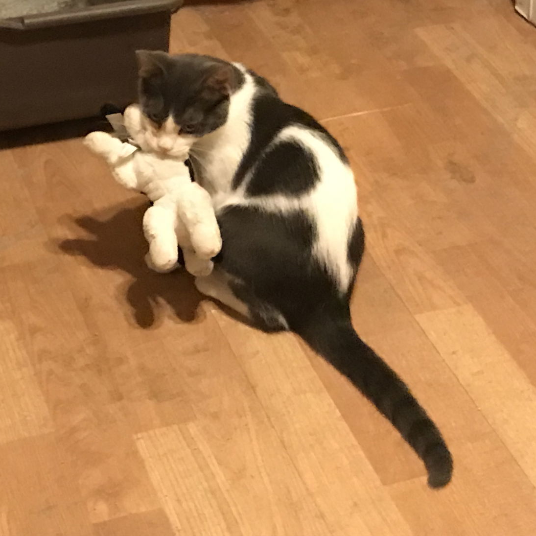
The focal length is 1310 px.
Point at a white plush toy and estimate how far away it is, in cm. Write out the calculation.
Position in the image: (167, 198)
Opposite edges: (124, 112), (210, 272)
Size in pixels = √((210 - 124)² + (272 - 112)²) = 182 px
True size ≈ 15.3 cm
Depth = focal length · true size / size in pixels = 1310 · 15.3 / 182 = 110.1 cm
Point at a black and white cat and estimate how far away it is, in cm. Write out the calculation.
Position in the image: (278, 221)
Opposite edges: (166, 54), (438, 487)
Size in pixels = √((438 - 166)² + (487 - 54)²) = 511 px
True size ≈ 44.0 cm
Depth = focal length · true size / size in pixels = 1310 · 44.0 / 511 = 112.8 cm
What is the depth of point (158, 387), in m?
1.139
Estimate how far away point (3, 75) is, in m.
1.266
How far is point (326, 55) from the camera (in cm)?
152.0
